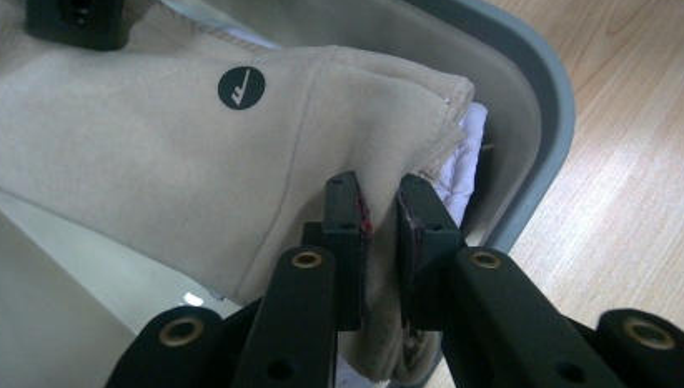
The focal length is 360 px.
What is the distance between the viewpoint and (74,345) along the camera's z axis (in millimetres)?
183

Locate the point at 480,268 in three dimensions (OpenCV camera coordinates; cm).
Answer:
(2.6, 1.4, 6.9)

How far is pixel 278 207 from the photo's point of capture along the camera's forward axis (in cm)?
10.3

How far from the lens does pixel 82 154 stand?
107 millimetres

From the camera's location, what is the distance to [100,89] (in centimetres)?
11.4

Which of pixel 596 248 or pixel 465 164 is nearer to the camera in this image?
pixel 465 164

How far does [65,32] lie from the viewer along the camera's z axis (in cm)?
9.7

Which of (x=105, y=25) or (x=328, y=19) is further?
(x=328, y=19)

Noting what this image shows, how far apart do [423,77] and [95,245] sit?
0.19m

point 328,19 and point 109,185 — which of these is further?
point 328,19

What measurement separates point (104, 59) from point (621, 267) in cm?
23.2

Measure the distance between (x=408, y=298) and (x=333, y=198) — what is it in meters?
0.03

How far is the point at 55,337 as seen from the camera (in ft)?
0.60

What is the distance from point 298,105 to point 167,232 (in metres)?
0.06

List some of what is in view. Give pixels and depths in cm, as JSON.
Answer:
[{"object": "beige garment", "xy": [155, 159], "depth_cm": 10.9}, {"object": "glossy grey plastic bin", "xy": [545, 109], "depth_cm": 11.2}]

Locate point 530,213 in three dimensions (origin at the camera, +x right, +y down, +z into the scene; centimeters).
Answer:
(5.4, 0.6, 10.3)

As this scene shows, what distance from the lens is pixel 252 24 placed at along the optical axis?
0.22 m

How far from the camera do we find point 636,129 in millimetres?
188
